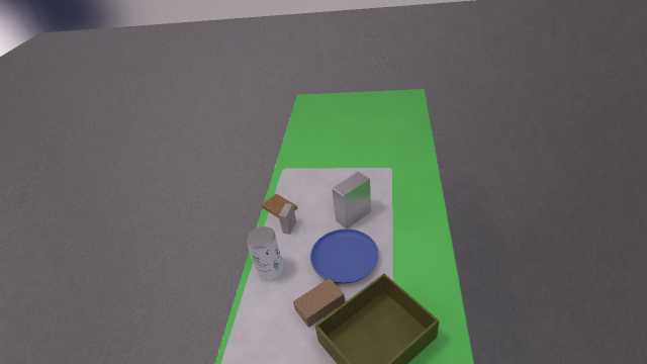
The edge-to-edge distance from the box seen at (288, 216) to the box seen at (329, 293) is 7.9 in.
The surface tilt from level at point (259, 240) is 1 degree.
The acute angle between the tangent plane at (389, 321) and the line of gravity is 90 degrees.
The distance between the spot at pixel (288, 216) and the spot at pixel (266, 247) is 6.6 in.
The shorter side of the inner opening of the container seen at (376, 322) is 5.5 in.
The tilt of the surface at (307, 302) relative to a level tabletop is 0 degrees.
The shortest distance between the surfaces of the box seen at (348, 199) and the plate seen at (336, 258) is 0.5 in.
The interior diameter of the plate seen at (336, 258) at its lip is 6.2 in.
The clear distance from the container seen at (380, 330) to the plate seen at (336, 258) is 1.8 in.
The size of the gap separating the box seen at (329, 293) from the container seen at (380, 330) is 1.3 in.
